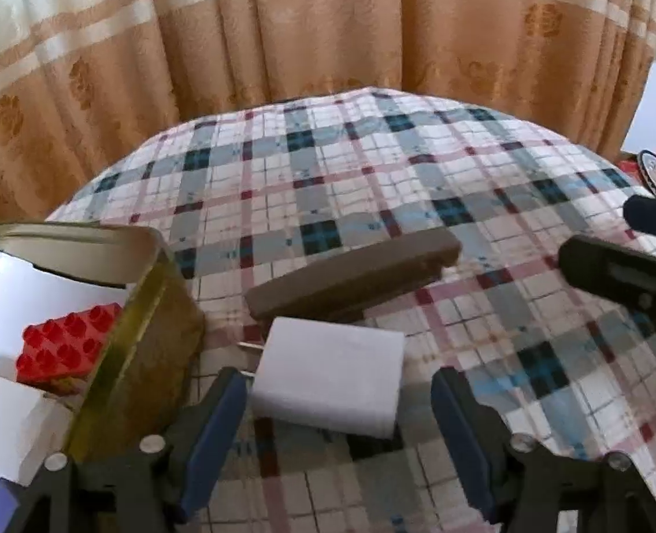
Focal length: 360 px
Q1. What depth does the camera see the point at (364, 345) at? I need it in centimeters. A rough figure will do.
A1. 13cm

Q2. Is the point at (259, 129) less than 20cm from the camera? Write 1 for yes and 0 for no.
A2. 0

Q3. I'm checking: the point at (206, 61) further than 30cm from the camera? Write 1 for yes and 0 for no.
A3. 1

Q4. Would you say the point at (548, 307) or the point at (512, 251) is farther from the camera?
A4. The point at (512, 251)

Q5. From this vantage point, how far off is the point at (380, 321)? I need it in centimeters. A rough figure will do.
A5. 16cm

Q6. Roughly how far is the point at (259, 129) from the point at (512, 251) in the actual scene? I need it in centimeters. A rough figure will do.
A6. 21cm

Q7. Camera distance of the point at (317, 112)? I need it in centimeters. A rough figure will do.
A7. 29cm

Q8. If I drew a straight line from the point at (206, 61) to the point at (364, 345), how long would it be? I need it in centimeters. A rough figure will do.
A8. 46cm

